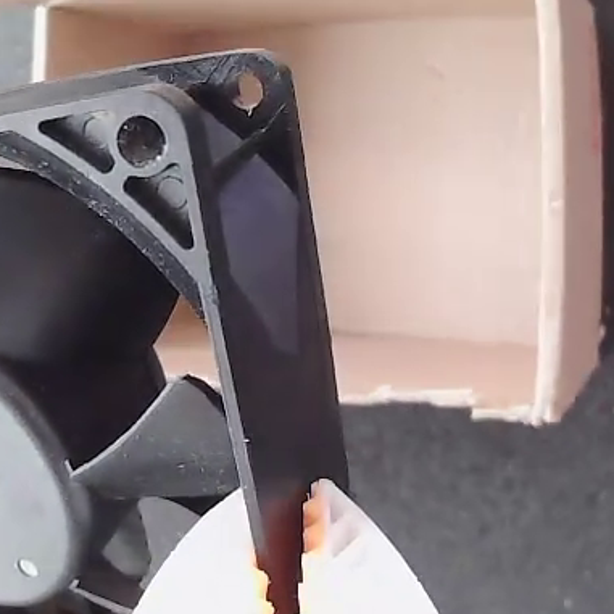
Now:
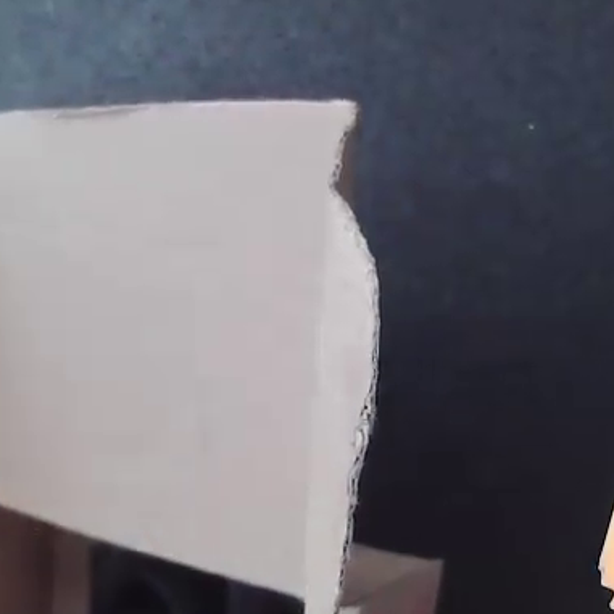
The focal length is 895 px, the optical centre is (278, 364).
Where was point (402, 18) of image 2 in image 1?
out of view
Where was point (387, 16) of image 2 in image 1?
out of view
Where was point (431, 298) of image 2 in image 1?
out of view
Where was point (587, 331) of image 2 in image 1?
out of view
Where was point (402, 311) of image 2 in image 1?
out of view
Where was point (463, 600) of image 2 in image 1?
out of view
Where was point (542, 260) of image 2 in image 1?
out of view
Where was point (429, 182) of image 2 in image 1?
out of view
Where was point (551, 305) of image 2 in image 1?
out of view
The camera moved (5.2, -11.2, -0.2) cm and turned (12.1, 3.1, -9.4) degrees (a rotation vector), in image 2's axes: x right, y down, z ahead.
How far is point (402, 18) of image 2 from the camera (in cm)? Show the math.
Same point in image 1: out of view, so can't triangulate
Depth ≈ 32.6 cm
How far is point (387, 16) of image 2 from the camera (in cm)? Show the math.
Same point in image 1: out of view, so can't triangulate
Depth ≈ 32.9 cm
